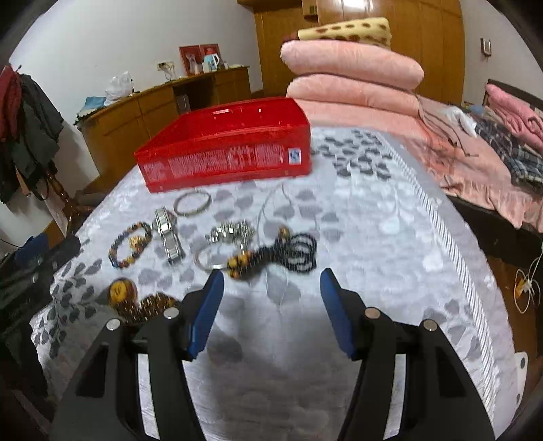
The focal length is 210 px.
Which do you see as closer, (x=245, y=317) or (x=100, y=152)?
(x=245, y=317)

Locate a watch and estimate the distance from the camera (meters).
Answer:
[168, 234], 0.202 meters

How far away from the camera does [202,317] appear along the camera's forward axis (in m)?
0.079

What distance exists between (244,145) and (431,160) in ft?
2.351

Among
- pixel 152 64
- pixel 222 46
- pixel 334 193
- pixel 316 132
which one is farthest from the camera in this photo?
pixel 222 46

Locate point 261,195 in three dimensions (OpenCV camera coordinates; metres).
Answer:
(-0.014, -0.032, 0.245)

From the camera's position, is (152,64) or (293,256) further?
(152,64)

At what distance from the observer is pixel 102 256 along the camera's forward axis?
7.52 inches

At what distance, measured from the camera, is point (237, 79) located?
213.7cm

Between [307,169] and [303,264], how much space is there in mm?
141

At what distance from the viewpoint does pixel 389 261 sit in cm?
15.9

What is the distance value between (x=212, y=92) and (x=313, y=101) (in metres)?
1.620

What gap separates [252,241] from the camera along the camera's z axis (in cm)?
19.3

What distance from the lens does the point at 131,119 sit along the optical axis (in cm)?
116.1

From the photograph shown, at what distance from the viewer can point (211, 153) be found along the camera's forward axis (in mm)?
239

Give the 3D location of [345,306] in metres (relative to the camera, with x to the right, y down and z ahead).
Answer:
(0.031, 0.036, 0.080)

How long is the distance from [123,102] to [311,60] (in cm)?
131.6

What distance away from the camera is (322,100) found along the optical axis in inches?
31.72

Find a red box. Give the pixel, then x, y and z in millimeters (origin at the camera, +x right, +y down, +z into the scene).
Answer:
[230,149], at (-50, -88, 237)
